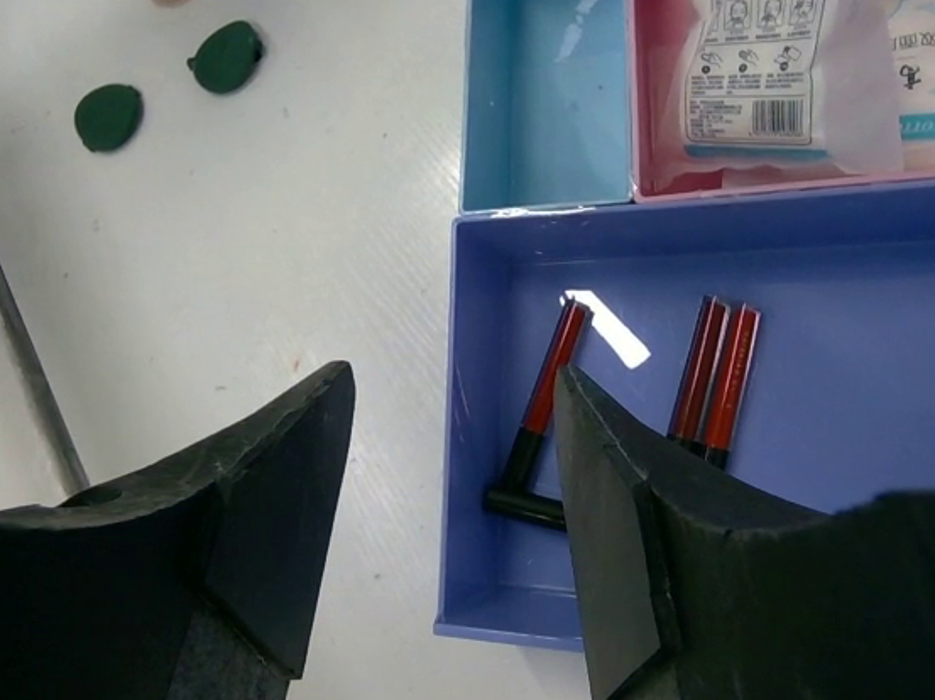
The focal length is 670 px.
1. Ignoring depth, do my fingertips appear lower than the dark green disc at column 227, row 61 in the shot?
yes
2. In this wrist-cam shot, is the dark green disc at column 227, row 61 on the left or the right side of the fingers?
left
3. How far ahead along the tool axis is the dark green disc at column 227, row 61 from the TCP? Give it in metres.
0.32m
